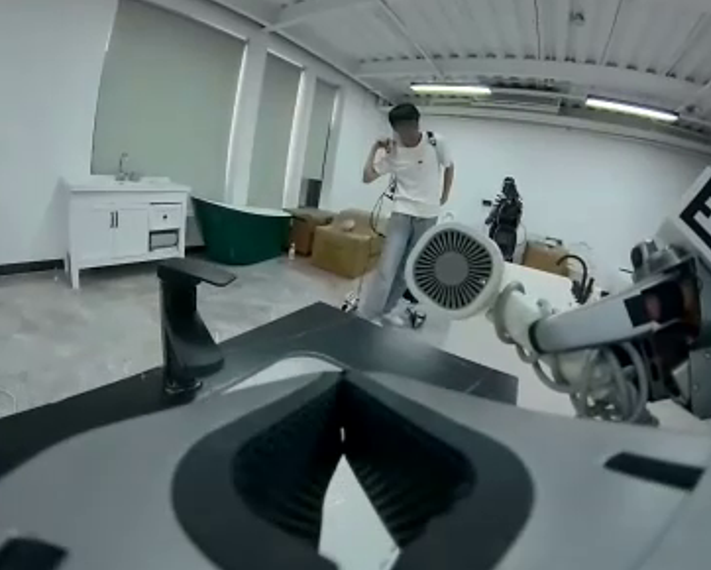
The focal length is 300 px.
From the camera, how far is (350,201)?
4.894 metres

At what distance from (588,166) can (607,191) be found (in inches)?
18.19

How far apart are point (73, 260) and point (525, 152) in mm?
5386

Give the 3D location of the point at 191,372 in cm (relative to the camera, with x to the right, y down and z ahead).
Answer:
(-15.1, 8.7, 25.7)

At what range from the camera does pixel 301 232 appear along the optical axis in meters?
3.256

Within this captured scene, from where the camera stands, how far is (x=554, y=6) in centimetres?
149.7

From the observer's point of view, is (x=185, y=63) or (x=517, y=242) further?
(x=517, y=242)

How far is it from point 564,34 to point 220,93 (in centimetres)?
347.4

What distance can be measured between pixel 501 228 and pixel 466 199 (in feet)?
4.233

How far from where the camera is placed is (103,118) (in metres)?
1.697

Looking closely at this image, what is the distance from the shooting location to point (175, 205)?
84.26 inches

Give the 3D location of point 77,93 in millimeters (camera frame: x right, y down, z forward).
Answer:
(-2139, -1378, 1417)

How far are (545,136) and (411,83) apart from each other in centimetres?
213.2

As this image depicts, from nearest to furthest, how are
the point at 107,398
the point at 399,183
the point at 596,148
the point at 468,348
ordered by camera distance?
the point at 107,398, the point at 468,348, the point at 399,183, the point at 596,148

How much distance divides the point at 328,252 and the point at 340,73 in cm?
280.7

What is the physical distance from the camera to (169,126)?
2.213 m

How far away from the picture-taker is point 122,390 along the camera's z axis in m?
0.318

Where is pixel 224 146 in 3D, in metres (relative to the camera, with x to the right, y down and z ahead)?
(-1.422, -1.474, 2.800)

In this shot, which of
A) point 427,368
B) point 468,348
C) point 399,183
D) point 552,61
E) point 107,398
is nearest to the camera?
point 107,398

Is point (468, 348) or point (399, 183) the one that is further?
point (399, 183)

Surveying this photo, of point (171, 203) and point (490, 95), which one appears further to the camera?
point (490, 95)

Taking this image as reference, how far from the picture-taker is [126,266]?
216.7cm

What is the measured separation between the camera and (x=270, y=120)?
3.105 m
